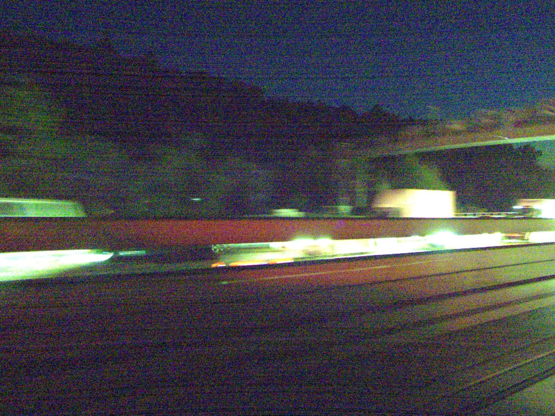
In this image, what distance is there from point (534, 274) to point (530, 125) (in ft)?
66.3

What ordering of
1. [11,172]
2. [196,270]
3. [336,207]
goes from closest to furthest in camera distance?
[196,270] → [11,172] → [336,207]

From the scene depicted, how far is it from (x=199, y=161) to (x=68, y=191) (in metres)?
9.74

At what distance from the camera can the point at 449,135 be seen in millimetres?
24918

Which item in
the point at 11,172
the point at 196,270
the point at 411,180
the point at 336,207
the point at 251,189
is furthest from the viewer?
the point at 411,180

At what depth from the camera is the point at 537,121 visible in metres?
20.1

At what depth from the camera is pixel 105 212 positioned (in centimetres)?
2468

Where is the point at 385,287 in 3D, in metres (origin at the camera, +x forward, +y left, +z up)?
(2.74, -0.88, -0.62)

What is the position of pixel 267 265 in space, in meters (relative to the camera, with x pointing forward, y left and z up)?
(2.31, 0.07, -0.37)

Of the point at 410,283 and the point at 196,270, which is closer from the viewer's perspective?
the point at 196,270

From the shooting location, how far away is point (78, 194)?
26.5 metres

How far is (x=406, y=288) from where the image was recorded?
2.85m

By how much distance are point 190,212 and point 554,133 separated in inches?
977

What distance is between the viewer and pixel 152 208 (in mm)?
25790

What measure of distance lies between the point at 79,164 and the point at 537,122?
30.0 meters

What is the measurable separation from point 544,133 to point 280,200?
76.7ft

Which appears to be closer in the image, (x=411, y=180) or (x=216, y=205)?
(x=216, y=205)

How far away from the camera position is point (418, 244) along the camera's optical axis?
123 inches

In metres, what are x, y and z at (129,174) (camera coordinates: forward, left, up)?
(24.49, 10.48, 2.30)

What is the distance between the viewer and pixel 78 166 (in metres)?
24.0

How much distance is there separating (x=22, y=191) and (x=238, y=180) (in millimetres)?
16891

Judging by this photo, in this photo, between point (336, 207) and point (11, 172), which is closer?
point (11, 172)

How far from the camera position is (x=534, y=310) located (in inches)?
179
